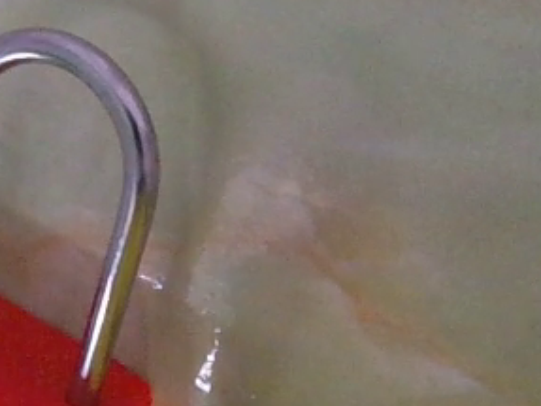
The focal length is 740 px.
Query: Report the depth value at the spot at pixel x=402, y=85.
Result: about 8 centimetres
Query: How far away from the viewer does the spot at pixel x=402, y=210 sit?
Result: about 8 centimetres
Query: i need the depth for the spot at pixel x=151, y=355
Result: about 10 centimetres
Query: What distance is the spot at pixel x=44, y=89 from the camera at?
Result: about 9 centimetres
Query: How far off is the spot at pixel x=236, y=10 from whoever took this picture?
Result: about 8 centimetres
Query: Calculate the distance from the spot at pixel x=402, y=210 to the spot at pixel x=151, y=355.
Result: about 4 centimetres
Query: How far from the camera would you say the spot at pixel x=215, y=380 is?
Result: about 9 centimetres
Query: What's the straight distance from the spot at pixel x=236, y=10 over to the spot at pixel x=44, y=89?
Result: about 3 centimetres
